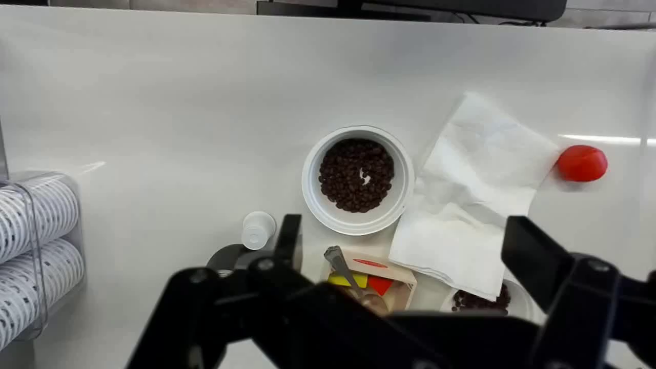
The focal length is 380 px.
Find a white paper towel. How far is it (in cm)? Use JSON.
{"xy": [490, 160], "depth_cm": 56.4}
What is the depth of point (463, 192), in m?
0.56
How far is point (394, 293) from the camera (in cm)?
60.2
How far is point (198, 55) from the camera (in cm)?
52.5
